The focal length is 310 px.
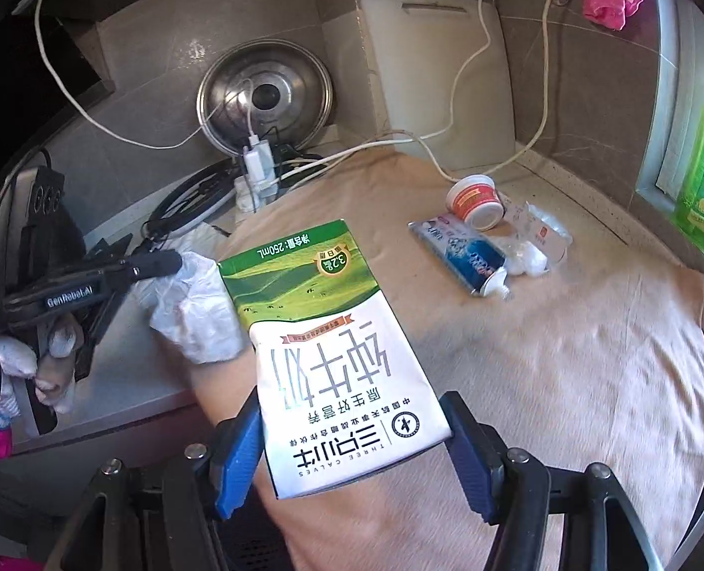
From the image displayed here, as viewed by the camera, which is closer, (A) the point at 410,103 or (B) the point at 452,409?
(B) the point at 452,409

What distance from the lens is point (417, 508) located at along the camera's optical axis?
162 millimetres

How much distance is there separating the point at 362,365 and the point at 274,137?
64.9 cm

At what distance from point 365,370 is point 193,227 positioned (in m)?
0.52

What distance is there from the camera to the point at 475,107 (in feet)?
1.53

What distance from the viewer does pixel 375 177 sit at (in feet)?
1.64

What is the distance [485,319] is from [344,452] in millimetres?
229

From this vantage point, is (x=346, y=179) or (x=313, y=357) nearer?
(x=313, y=357)

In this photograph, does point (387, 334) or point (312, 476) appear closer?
point (312, 476)

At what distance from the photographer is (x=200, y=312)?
227mm

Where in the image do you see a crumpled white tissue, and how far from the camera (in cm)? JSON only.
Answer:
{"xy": [186, 310], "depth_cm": 22.0}

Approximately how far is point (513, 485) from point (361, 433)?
0.167 ft

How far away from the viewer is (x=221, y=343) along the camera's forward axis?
0.841ft

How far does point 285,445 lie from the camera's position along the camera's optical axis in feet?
0.29

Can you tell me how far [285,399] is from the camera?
0.324ft

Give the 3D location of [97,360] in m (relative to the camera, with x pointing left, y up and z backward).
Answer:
(0.391, -0.106, -0.338)

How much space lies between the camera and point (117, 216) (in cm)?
62.3

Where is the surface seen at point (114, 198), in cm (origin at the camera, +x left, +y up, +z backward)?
(61.5, 24.1, -59.8)
